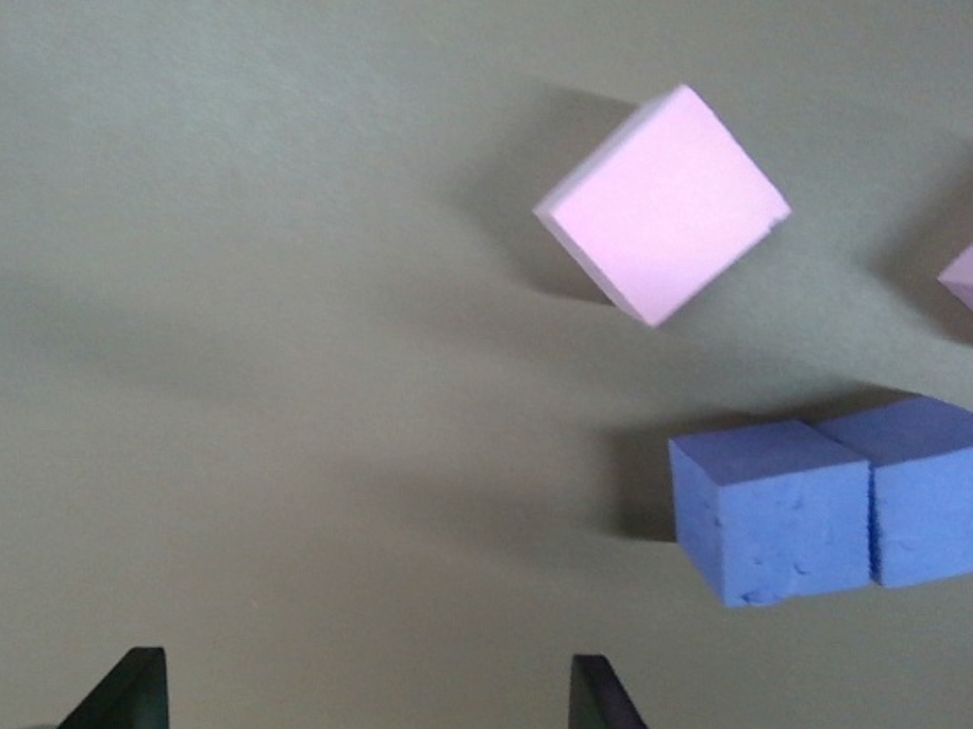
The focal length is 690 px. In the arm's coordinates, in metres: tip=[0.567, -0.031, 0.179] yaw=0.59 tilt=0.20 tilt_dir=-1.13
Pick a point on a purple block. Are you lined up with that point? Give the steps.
Purple block: at (770, 496)
Spot straight below the gripper: (402, 449)
Offset right in the image ≈ 0.154 m
Offset up in the image ≈ -0.002 m
Image right, in the arm's axes = (cos(yaw), sin(yaw)) = (cos(0.59), sin(0.59)) = (0.831, 0.556)
Image up, in the arm's axes = (-sin(yaw), cos(yaw)) = (-0.556, 0.831)
Move = offset right × image right + offset up × image up = 0.154 × (0.831, 0.556) + (-0.002) × (-0.556, 0.831) = (0.129, 0.084) m
Target = tip + move = (0.567, -0.031) + (0.129, 0.084) = (0.696, 0.053) m
Distance to move = √(0.129² + 0.084²) = 0.154 m
Lined up (within 0.02 m)? 0.154 ≥ 0.02, so no
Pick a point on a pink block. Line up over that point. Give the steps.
Pink block: at (664, 207)
Spot straight below the gripper: (402, 449)
Offset right in the image ≈ 0.099 m
Offset up in the image ≈ 0.112 m
Image right, in the arm's axes = (cos(yaw), sin(yaw)) = (cos(0.59), sin(0.59)) = (0.831, 0.556)
Image up, in the arm's axes = (-sin(yaw), cos(yaw)) = (-0.556, 0.831)
Move = offset right × image right + offset up × image up = 0.099 × (0.831, 0.556) + 0.112 × (-0.556, 0.831) = (0.020, 0.148) m
Target = tip + move = (0.567, -0.031) + (0.020, 0.148) = (0.587, 0.117) m
Distance to move = √(0.020² + 0.148²) = 0.149 m
Lined up before moving (within 0.02 m)? 0.149 ≥ 0.02, so no
